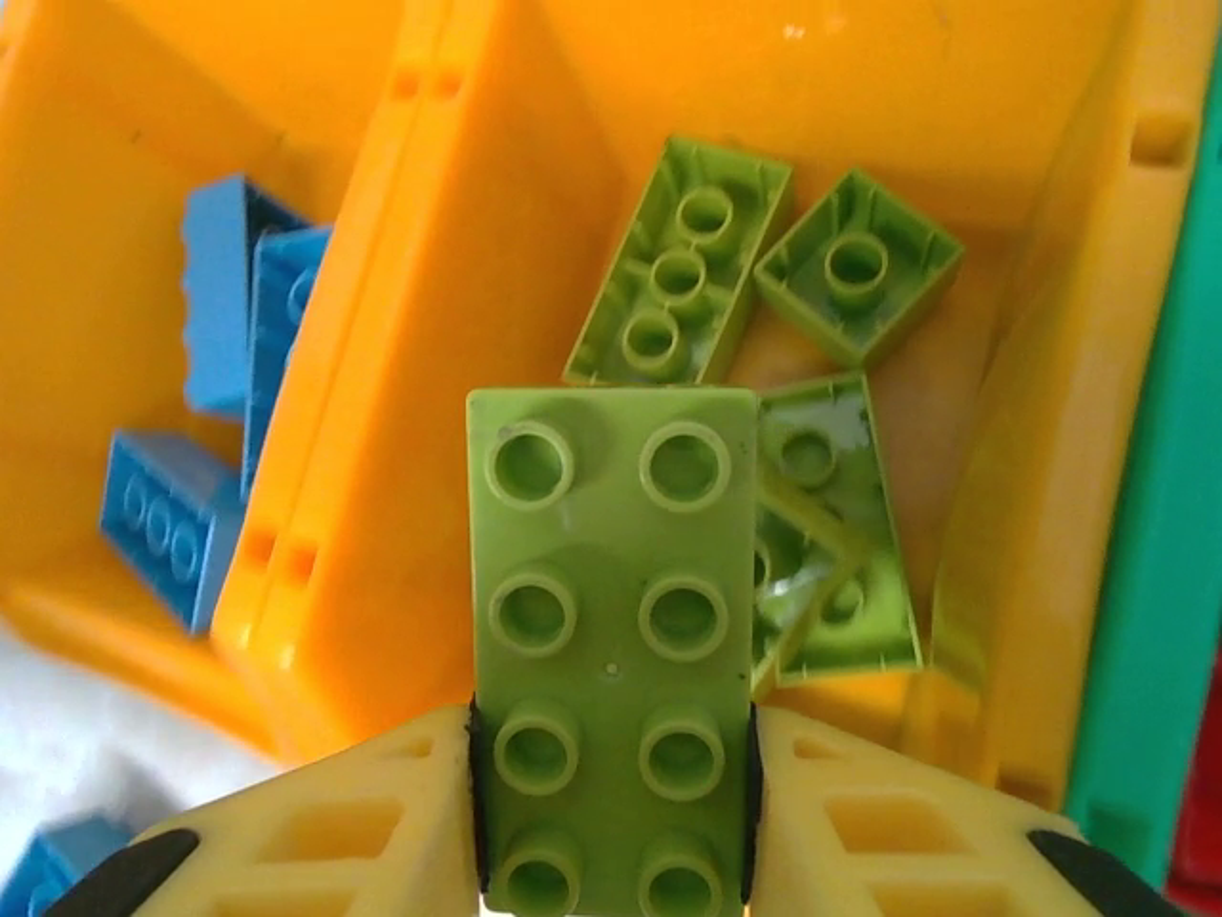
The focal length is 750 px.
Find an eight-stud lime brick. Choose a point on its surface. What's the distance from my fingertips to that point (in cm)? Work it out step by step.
Where the fingertips would meet: at (616, 750), depth ≈ 9.3 cm
Eight-stud lime brick: at (613, 495), depth ≈ 7.9 cm
Forward = object depth - fingertip depth = 7.9 - 9.3 = -1.4 cm
Right of the fingertips ≈ 0.0 cm
Down from the fingertips ≈ -3.2 cm
Total distance = √(forward² + right² + down²) = √((-1.4)² + 0.0² + (-3.2)²) = 3.5 cm
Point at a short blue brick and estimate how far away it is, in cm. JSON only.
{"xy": [172, 501], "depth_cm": 19.5}
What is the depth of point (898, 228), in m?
0.16
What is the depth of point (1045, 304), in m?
0.12
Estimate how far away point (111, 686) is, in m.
0.23
